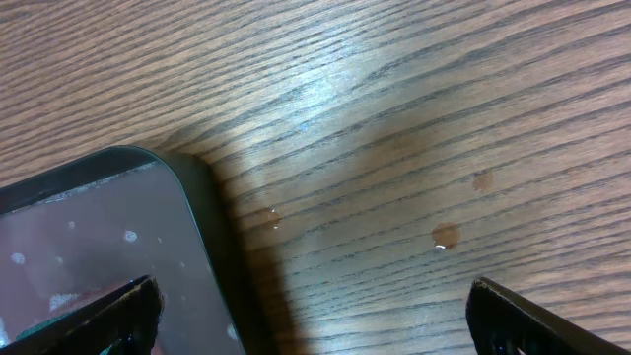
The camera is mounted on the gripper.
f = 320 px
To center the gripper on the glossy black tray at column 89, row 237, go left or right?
Left.
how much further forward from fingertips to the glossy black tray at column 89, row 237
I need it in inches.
Approximately 3.0 inches.
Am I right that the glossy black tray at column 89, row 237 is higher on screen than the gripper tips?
Yes.
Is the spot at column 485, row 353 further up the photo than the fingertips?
No.
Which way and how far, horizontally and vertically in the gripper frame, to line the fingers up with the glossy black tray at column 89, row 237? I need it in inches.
Left by 5.0 inches; down by 1.3 inches.
